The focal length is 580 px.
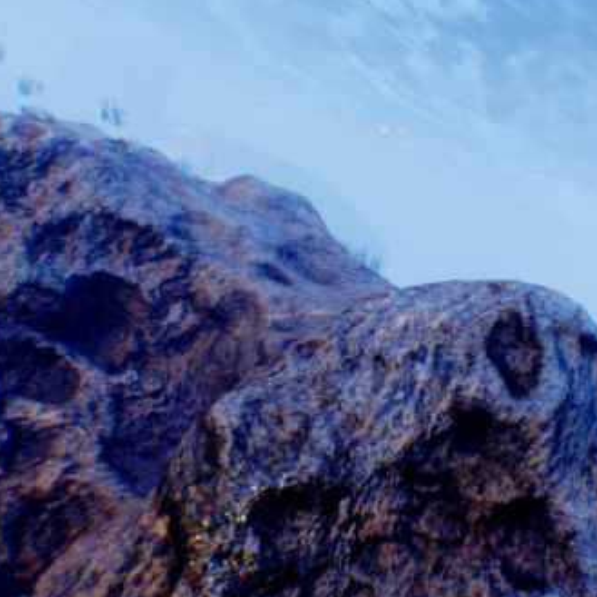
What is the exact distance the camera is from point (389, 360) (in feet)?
6.70

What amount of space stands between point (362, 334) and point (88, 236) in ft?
5.61

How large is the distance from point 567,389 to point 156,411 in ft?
6.75

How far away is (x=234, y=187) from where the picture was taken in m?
4.75

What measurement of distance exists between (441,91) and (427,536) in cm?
3313

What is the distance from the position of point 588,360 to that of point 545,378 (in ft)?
1.38

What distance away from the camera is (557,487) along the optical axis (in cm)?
194

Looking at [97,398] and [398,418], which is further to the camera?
[97,398]

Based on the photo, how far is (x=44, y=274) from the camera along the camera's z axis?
2.98m

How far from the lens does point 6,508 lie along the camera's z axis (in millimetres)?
2403

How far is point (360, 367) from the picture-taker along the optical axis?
205cm

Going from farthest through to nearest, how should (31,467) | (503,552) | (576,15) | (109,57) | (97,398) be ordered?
(109,57), (576,15), (97,398), (31,467), (503,552)

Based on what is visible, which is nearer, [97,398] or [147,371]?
[97,398]

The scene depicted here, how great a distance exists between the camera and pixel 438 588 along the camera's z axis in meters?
1.81

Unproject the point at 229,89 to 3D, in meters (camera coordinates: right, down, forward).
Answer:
(-6.36, -20.60, 59.76)

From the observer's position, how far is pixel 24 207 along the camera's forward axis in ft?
9.98

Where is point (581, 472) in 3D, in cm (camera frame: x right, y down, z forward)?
(106, 65, 203)

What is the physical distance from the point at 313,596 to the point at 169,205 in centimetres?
252

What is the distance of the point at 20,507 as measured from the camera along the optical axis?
7.93 feet

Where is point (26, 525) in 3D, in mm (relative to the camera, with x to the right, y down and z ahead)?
(-1031, 884, 2417)

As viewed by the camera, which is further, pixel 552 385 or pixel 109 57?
pixel 109 57

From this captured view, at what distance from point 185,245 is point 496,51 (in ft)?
78.5

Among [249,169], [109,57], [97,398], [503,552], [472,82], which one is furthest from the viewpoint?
[109,57]
